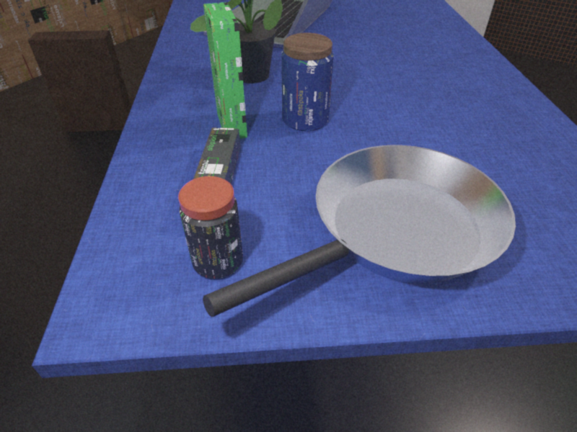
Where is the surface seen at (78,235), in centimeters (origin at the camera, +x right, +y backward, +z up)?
(-80.1, -162.3, -7.3)

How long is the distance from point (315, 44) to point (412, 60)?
376 mm

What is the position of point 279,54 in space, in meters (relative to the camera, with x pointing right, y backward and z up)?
(-0.020, -0.956, 0.363)

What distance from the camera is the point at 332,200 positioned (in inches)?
22.56

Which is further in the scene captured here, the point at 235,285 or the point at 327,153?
the point at 327,153

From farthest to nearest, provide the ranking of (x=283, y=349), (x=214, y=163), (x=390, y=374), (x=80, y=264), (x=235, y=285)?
(x=390, y=374), (x=214, y=163), (x=80, y=264), (x=283, y=349), (x=235, y=285)

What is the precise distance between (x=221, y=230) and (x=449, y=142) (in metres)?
0.446

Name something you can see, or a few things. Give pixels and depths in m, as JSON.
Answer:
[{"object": "jar", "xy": [306, 81], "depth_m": 0.657}, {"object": "pan", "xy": [395, 222], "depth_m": 0.560}, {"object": "box", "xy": [226, 65], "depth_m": 0.619}]

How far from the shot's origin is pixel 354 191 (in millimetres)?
605

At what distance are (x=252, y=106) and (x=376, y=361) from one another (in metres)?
0.848

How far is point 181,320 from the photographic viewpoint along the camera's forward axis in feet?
1.495

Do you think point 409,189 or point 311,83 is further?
point 311,83

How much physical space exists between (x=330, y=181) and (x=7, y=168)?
1.898m

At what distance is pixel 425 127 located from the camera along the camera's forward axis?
0.734 meters

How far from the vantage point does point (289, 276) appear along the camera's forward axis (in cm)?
43.2

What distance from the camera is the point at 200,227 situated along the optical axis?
432mm

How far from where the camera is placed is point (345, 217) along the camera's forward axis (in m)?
0.565

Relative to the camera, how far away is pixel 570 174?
2.099 feet
